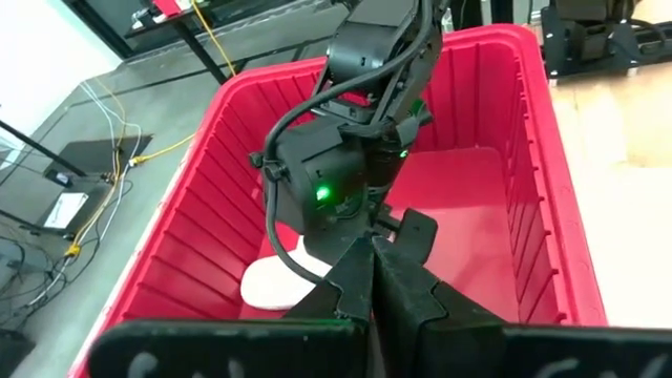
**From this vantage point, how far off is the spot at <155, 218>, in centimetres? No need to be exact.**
41 cm

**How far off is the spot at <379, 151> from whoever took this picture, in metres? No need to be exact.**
0.28 m

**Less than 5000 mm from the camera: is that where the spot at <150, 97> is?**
yes

